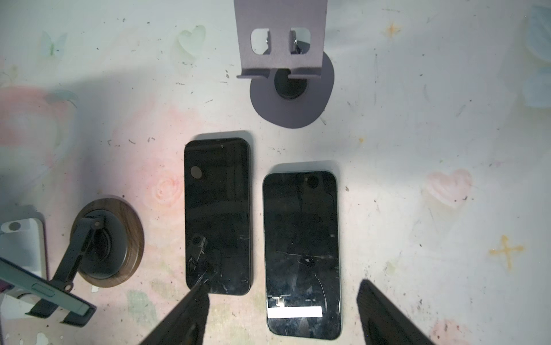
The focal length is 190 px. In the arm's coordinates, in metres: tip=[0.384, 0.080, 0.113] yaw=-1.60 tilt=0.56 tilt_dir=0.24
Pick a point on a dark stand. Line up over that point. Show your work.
Dark stand: at (133, 236)
Going straight down, the gripper lands at: (295, 242)
Gap right in the picture: about -0.180 m
Gap up in the picture: about -0.002 m
Picture right, in the arm's axes = (cos(yaw), sin(yaw)) = (cos(-1.60), sin(-1.60)) = (-0.029, -1.000)
Picture up, in the arm's axes = (-sin(yaw), cos(yaw)) = (1.000, -0.029)
Move = gap right * picture right + gap up * picture up = -0.180 * (-0.029, -1.000) + (-0.002) * (1.000, -0.029) = (0.003, 0.180) m
New position = tip + move = (0.384, 0.080) + (0.003, 0.180) = (0.387, 0.260) m
Distance to move = sqrt(0.003^2 + 0.180^2) = 0.180 m
Lined up to begin with (within 0.02 m)? 0.180 >= 0.02, so no
